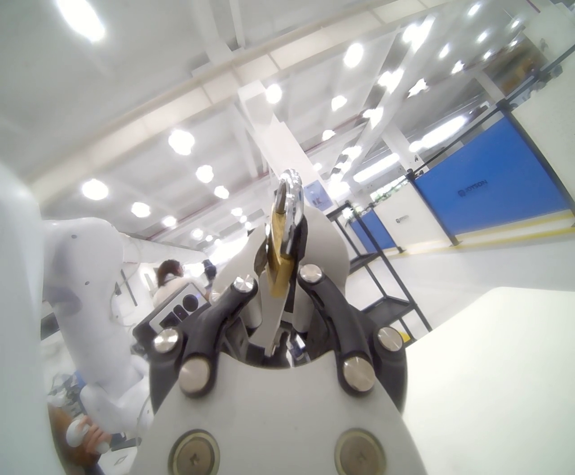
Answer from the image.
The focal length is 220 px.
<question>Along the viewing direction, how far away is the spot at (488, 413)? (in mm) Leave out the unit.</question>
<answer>281</answer>
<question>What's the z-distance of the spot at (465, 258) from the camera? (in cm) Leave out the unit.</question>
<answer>221.7</answer>
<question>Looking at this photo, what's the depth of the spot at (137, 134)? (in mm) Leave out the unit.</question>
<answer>2440</answer>
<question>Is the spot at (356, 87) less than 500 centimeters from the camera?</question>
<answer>Yep.</answer>
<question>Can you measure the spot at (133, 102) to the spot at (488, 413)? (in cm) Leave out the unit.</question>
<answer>353.1</answer>
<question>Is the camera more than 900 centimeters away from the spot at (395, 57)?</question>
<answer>Nope.</answer>
